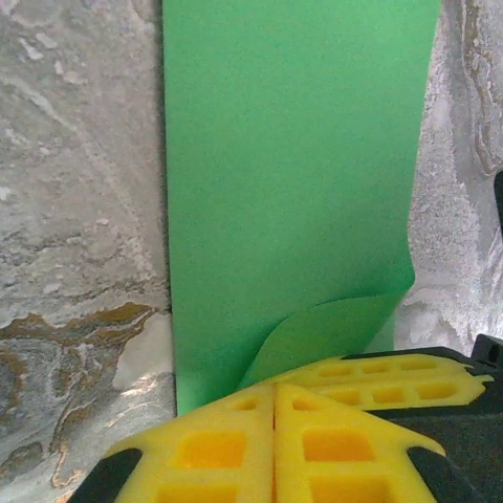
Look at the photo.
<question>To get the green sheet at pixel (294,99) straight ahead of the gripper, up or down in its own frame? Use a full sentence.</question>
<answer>For pointing at the green sheet at pixel (294,99), the required vertical shift in the gripper frame is up.</answer>
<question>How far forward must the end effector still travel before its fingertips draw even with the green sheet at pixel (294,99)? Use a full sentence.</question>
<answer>The forward distance from the fingertips along the approach axis to the green sheet at pixel (294,99) is 40 mm.</answer>
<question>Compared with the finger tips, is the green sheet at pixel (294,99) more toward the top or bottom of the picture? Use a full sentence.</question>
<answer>The green sheet at pixel (294,99) is closer to the top edge than the finger tips.</answer>
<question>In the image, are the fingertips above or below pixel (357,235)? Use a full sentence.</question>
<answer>The fingertips appear below pixel (357,235) in the image.</answer>
